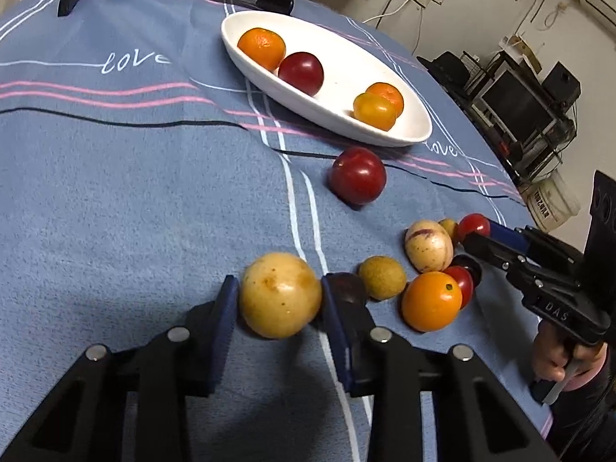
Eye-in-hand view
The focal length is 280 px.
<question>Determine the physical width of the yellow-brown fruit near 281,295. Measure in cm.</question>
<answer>4 cm.</answer>
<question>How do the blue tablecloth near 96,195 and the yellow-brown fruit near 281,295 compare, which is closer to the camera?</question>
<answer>The yellow-brown fruit.</answer>
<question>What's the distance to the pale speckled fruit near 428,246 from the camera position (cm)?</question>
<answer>17 cm.</answer>
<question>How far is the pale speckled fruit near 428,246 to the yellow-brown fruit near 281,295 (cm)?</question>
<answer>12 cm.</answer>
